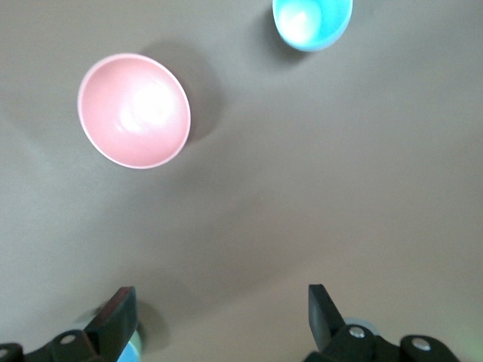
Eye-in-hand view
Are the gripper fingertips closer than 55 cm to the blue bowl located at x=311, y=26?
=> yes
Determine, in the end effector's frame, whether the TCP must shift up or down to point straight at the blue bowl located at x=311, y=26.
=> up
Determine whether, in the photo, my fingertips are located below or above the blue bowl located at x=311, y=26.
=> below
